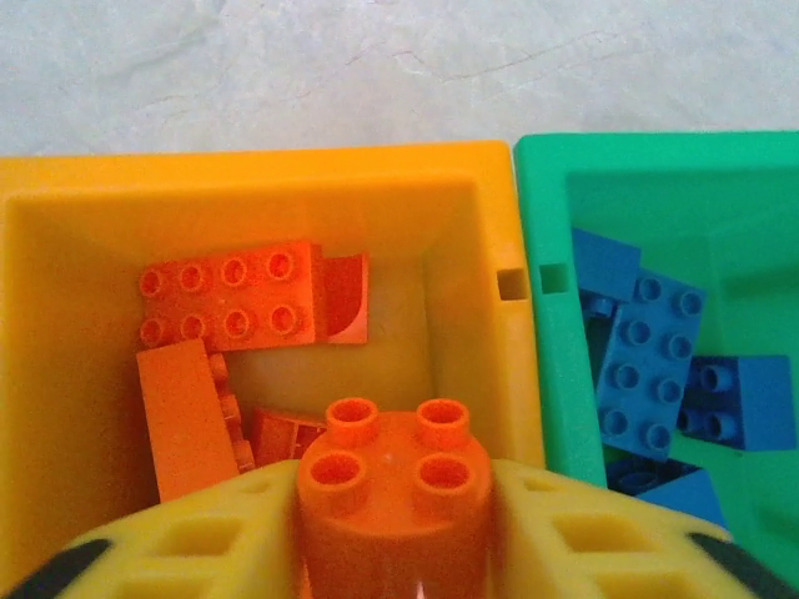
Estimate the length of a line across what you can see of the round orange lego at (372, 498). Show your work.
Actual span ≈ 3.0 cm
Edges: (297, 498), (492, 498)
Span in the image = 492 - 297 = 195 px
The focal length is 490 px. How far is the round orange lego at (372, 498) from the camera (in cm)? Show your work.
Depth = focal length * actual span / span in the image = 490 * 3.0 / 195 = 7.5 cm
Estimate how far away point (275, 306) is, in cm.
14.9
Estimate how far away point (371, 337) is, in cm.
18.2
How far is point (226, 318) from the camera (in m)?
0.15
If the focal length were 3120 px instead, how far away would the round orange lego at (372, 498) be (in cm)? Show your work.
Depth = focal length * actual span / span in the image = 3120 * 3.0 / 195 = 48.0 cm
